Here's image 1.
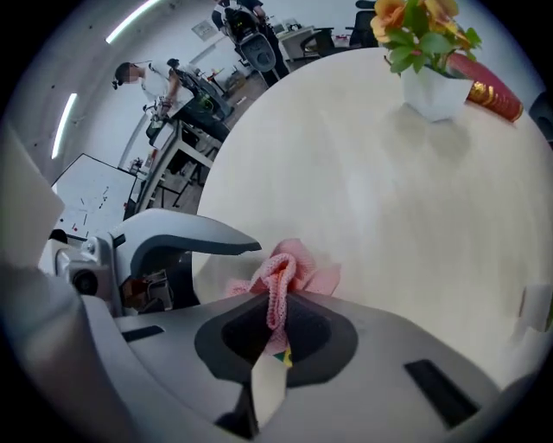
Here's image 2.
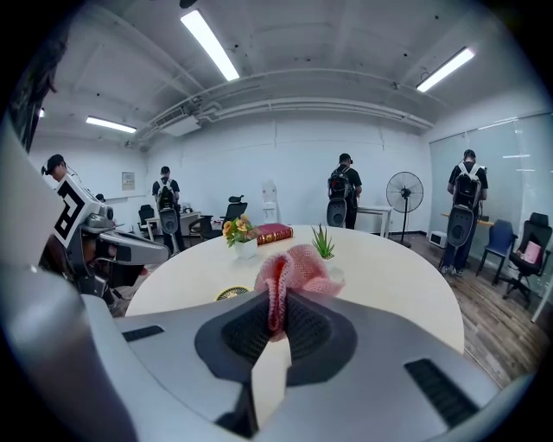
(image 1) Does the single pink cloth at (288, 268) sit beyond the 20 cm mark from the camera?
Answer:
no
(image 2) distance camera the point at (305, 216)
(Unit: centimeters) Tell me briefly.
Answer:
284.2 cm, roughly.
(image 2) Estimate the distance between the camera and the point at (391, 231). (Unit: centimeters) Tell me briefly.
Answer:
I'd estimate 256.4 cm.
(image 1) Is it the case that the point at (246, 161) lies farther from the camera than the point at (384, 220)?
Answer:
yes
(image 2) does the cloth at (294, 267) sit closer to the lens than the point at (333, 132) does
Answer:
yes
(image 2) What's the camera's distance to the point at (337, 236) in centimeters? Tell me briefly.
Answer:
The camera is 63.9 cm from the point at (337, 236).
